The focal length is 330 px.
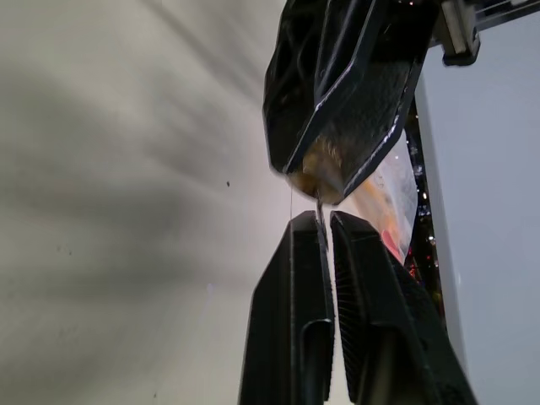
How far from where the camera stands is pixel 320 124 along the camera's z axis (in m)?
0.082

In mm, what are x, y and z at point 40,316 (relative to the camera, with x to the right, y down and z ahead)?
(-81, 41, 118)

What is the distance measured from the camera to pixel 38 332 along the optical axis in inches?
4.58

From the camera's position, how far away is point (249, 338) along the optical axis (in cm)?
6.0

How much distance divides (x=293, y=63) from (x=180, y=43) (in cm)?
15.3

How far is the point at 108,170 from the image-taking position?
5.94 inches

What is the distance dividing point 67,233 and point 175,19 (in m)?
0.151

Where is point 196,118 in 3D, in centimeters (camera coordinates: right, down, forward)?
(-4.3, -5.2, 20.7)

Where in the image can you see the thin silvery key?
(320, 213)

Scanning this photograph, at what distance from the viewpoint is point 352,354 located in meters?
0.066

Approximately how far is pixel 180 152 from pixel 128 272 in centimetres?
7.4

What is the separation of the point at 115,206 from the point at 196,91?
0.099m

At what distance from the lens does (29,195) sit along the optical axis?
12.2 centimetres

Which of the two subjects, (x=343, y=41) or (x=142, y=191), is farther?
(x=142, y=191)

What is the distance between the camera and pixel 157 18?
0.640 feet

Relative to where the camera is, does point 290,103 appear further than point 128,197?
No

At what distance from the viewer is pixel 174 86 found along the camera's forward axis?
7.78 inches

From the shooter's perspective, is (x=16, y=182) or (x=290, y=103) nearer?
(x=290, y=103)
